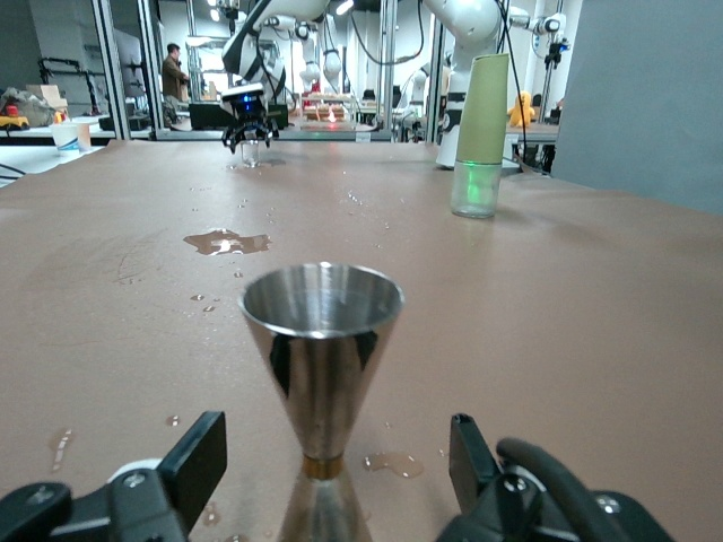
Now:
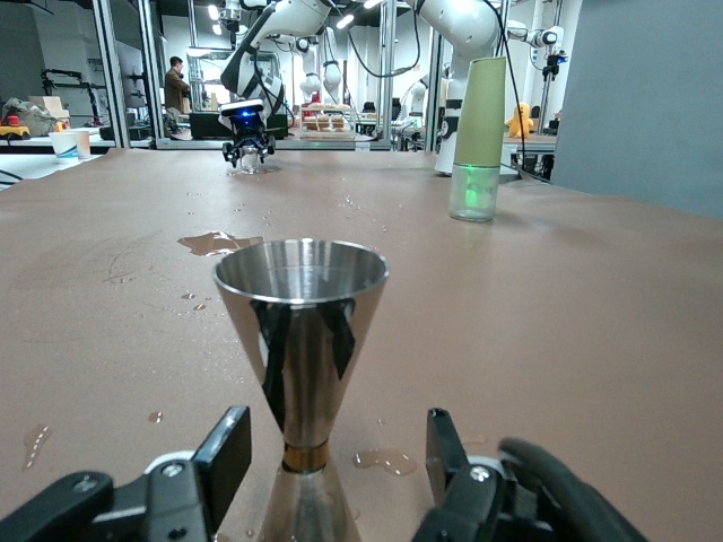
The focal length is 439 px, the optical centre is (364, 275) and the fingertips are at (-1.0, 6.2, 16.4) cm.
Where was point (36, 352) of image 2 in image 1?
[53, 356]
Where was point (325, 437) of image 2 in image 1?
[342, 449]
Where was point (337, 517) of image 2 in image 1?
[352, 521]
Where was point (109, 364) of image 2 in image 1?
[124, 367]
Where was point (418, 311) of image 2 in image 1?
[422, 311]
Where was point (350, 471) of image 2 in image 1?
[360, 474]
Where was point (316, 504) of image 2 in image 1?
[333, 509]
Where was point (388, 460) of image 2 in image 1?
[395, 462]
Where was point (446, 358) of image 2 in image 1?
[450, 358]
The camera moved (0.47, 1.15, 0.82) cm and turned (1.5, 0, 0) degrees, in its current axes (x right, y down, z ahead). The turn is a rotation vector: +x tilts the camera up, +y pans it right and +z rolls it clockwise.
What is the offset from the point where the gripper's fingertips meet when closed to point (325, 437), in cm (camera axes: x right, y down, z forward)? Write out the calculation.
Same point in image 1: (342, 449)
Lens distortion: small
Without the rotation = (342, 449) rotated by (-1.5, 0, 0) degrees = (342, 462)
Parallax in y = 462 − 437 = 25 px
Pixels from centre = 462 − 275 = 187 px
Depth = (focal length × move down − pixels from centre × move ahead) ÷ parallax = (439 × 1.15 − 187 × 0.82) ÷ 25 = (504.85 − 153.34) ÷ 25 = 351.51 ÷ 25 = 14.1 cm
Right of the camera = (x − centre x) × depth ÷ focal length = (325 − 364) × 14.1 ÷ 439 = -1.3 cm
Down from the camera = (y − centre y) × depth ÷ focal length = (437 − 275) × 14.1 ÷ 439 = 5.2 cm
From the fingertips = (right, down, depth) − fingertips = (-1.3, 5.2, 14.1) − (-1.0, 6.2, 16.4) = (-0.3, -1.0, -2.3) cm
Between the fingers? maybe
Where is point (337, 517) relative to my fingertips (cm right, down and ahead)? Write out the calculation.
Same point in image 1: (352, 521)
Lens distortion: small
Without the rotation = (352, 521) rotated by (-1.5, 0, 0) degrees = (352, 536)
Parallax in y = 536 − 517 = 19 px
Pixels from centre = 536 − 275 = 261 px
Depth = (focal length × move down − pixels from centre × move ahead) ÷ parallax = (439 × 1.15 − 261 × 0.82) ÷ 19 = (504.85 − 214.02) ÷ 19 = 290.83 ÷ 19 = 15.3 cm
Right of the camera = (x − centre x) × depth ÷ focal length = (337 − 364) × 15.3 ÷ 439 = -0.9 cm
Down from the camera = (y − centre y) × depth ÷ focal length = (517 − 275) × 15.3 ÷ 439 = 8.4 cm
From the fingertips = (right, down, depth) − fingertips = (-0.9, 8.4, 15.3) − (-1.0, 6.2, 16.4) = (0.1, 2.2, -1.1) cm
Between the fingers? no
